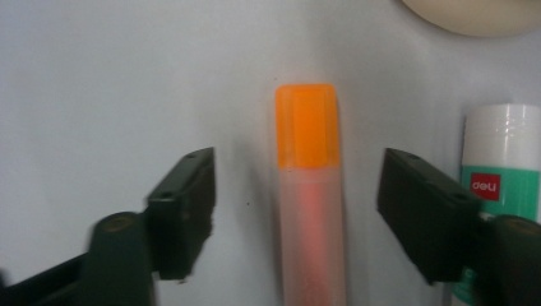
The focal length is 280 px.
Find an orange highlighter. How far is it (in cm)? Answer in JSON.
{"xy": [309, 191], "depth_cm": 11.2}
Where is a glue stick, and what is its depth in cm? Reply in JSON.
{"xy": [500, 172], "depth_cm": 10.7}
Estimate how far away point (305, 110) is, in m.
0.11
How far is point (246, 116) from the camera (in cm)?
12.9
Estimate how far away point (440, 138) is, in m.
0.13
